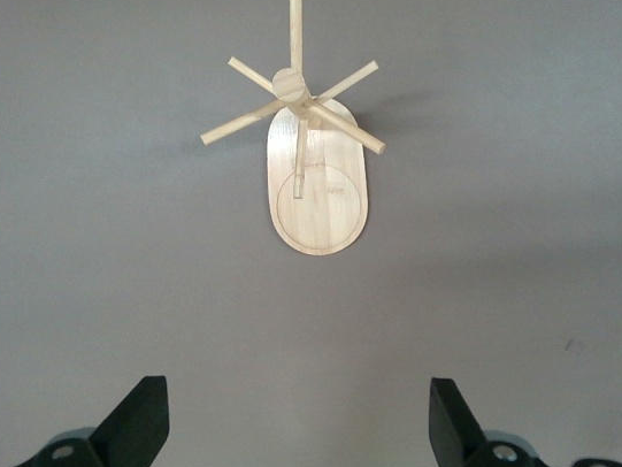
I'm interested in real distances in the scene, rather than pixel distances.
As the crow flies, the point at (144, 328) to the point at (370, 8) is 22 in.
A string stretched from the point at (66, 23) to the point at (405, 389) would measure 28 in.
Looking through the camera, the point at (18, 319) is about 27 in away.
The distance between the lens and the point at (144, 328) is 27 in.
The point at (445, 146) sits 24 in from the camera.
